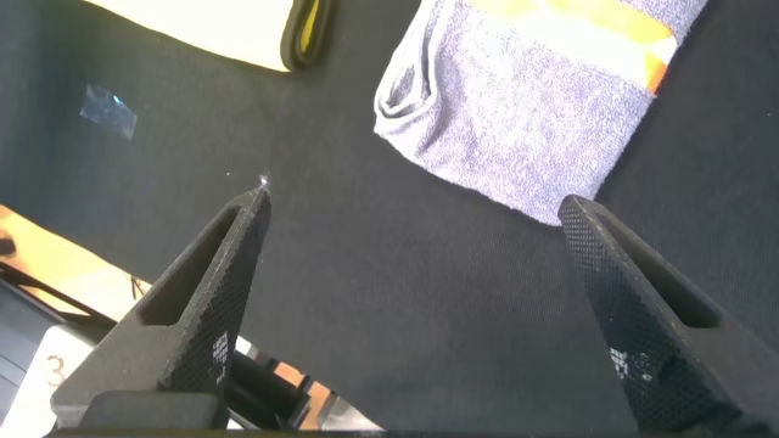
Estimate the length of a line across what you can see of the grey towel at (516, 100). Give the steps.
Physical size ≈ 15.9 cm
Endpoints: (396, 48), (623, 147)
Size in pixels = √((623 - 396)² + (147 - 48)²) = 248 px
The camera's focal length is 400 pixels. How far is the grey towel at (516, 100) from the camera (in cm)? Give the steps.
Depth = focal length · physical size / size in pixels = 400 · 15.9 / 248 = 25.6 cm
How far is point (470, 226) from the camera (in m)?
0.320
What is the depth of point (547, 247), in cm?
31.0
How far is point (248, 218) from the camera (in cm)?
11.0
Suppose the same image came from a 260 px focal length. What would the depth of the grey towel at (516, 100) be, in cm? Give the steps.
Depth = focal length · physical size / size in pixels = 260 · 15.9 / 248 = 16.7 cm
